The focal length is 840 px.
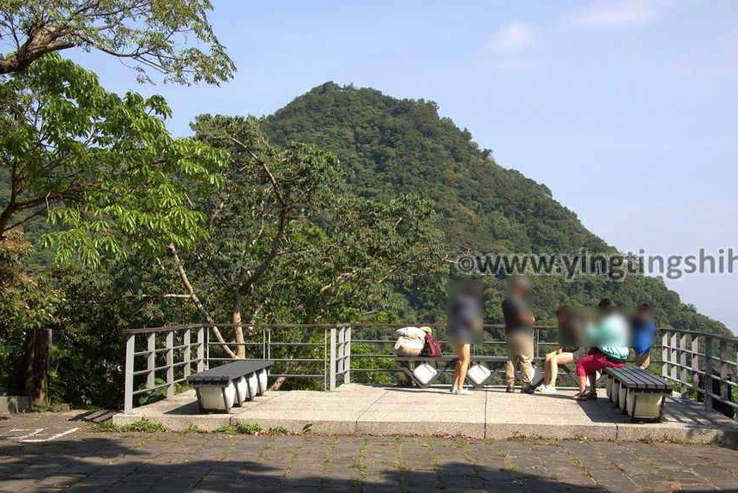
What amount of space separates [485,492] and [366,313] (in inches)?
743

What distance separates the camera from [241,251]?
24.0m

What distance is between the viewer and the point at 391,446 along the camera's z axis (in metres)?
8.99

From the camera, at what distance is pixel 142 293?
77.8ft

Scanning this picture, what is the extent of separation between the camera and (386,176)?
5473cm

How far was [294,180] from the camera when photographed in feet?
72.2

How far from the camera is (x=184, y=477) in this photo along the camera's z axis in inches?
286

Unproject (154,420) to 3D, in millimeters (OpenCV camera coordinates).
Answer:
(-2577, 2092, 10142)

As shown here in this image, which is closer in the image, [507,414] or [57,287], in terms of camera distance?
[507,414]

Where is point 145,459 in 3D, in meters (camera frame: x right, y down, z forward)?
(-2.17, 2.06, 8.16)

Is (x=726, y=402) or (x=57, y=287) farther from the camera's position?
(x=57, y=287)

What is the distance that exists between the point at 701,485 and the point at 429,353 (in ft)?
22.4

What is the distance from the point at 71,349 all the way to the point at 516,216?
126 feet

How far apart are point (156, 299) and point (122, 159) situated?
1230 centimetres

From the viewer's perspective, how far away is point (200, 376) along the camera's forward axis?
1026cm

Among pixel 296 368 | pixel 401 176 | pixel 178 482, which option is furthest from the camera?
pixel 401 176

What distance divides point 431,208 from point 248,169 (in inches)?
254

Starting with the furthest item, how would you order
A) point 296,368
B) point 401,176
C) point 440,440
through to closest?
point 401,176 > point 296,368 > point 440,440

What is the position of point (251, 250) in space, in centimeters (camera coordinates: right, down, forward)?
(-340, 11, 2435)

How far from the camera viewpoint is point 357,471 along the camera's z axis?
25.1 feet

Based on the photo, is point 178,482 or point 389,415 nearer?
point 178,482

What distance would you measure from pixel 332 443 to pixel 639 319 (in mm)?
5995

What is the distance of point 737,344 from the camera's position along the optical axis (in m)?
9.61
